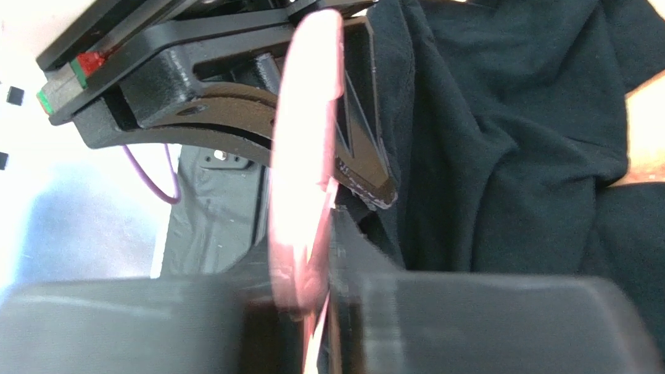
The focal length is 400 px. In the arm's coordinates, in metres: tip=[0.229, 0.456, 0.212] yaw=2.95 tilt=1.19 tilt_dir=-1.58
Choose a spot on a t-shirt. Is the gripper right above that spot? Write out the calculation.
T-shirt: at (512, 66)
Going straight down, the gripper lands at: (424, 247)
Error right in the image: about 0.081 m
Error up in the image: about 0.127 m
Image right, in the arm's axes = (cos(yaw), sin(yaw)) = (cos(2.95), sin(2.95)) = (-0.982, 0.190)
Image up, in the arm's axes = (-sin(yaw), cos(yaw)) = (-0.190, -0.982)
Move = error right * image right + error up * image up = 0.081 * (-0.982, 0.190) + 0.127 * (-0.190, -0.982) = (-0.104, -0.109) m
Target = tip + move = (0.229, 0.456) + (-0.104, -0.109) = (0.125, 0.347) m
Distance to move = sqrt((-0.104)^2 + (-0.109)^2) = 0.151 m
Lined up (within 0.02 m)? 0.151 >= 0.02, so no
